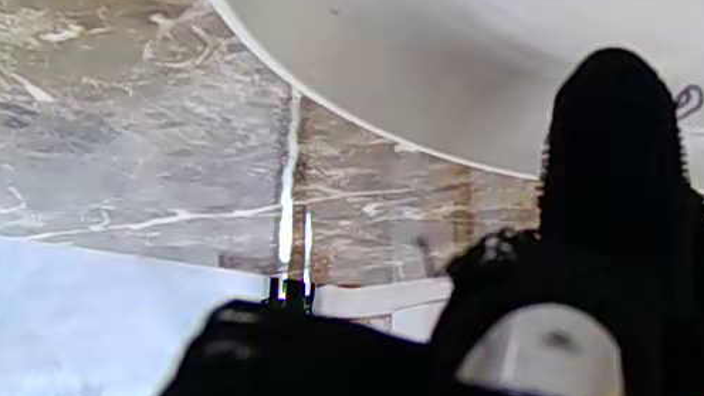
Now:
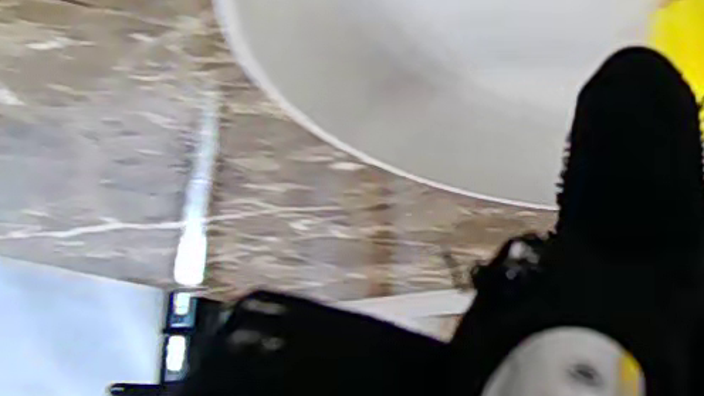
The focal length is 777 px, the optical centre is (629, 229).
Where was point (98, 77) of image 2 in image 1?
[126, 66]
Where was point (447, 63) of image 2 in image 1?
[504, 28]
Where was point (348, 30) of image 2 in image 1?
out of view
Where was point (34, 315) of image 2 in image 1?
[154, 287]
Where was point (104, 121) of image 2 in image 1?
[145, 114]
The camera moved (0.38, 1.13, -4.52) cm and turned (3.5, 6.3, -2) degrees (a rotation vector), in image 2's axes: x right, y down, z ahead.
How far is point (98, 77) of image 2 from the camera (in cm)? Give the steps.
In image 1: (126, 66)
Lens distortion: small
With the camera's turn undone = (126, 66) rotated by (-3.5, -6.3, 2) degrees = (8, 84)
Shift in x = 8 − 98 = -90 px
Pixels from centre = 8 − 629 = -621 px
Depth = (focal length × move right − pixels from centre × move ahead) / shift = (777 × 0.38 − (-621) × (-4.52)) / (-90) = (295.26 − 2806.92) / (-90) = -2511.66 / (-90) = 27.9 cm
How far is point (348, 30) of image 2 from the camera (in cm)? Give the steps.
In image 1: out of view, so can't triangulate
Depth by eye ≈ 21.8 cm
